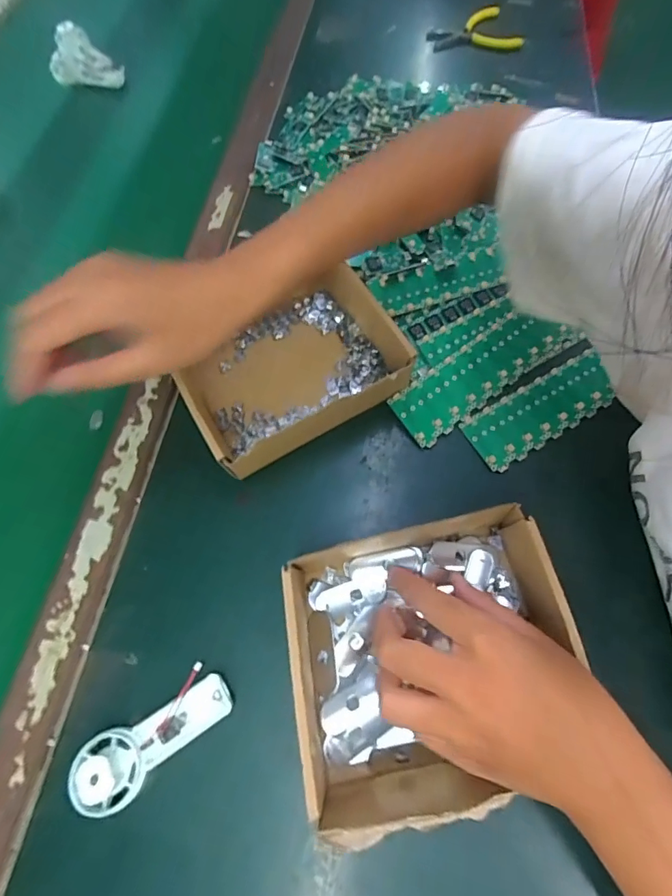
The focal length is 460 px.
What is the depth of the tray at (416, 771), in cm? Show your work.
Edge pixels: (295, 730), (588, 660)
Actual size parallel to the image plane ~ 19.4 cm
Size in pixels = sqrt((588 - 295)**2 + (730 - 660)**2) = 301 px
Distance = focal length * actual size / size in pixels = 460 * 19.4 / 301 = 29.6 cm
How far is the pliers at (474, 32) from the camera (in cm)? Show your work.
Edge pixels: (425, 38), (525, 39)
Actual size parallel to the image plane ~ 13.9 cm
Size in pixels = sqrt((525 - 425)**2 + (39 - 38)**2) = 100 px
Distance = focal length * actual size / size in pixels = 460 * 13.9 / 100 = 63.9 cm
